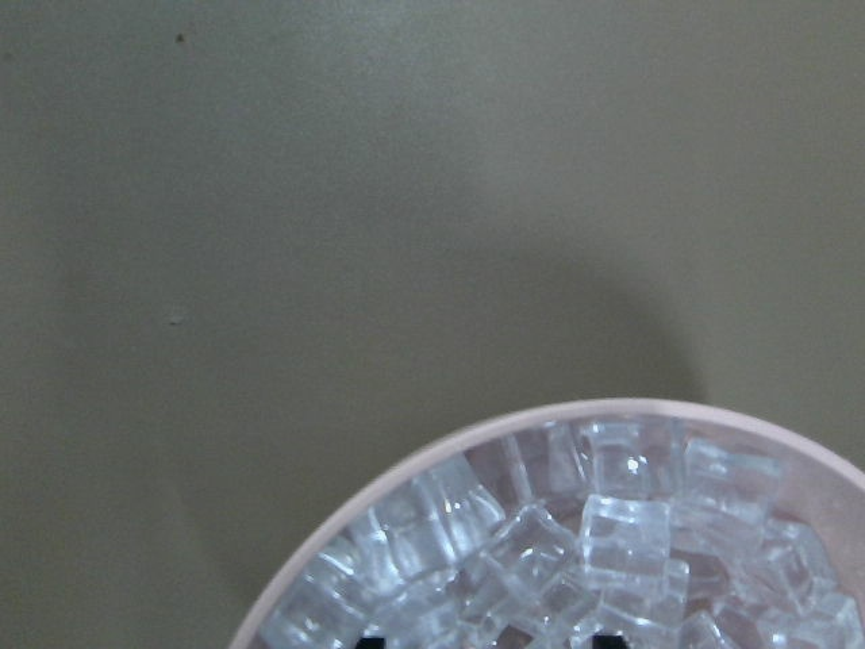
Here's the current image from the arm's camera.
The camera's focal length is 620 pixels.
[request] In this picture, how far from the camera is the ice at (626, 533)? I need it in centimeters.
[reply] 19.4 cm from the camera.
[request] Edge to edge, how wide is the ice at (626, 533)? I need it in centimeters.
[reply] I'd put it at 2.9 cm.
